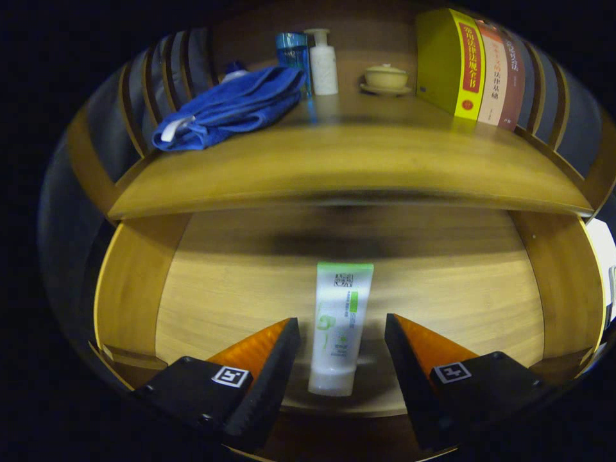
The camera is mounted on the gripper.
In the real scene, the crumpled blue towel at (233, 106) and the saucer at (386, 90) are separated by 27cm, point to point.
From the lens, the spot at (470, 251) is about 16cm away.
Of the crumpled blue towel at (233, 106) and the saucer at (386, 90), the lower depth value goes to the crumpled blue towel.
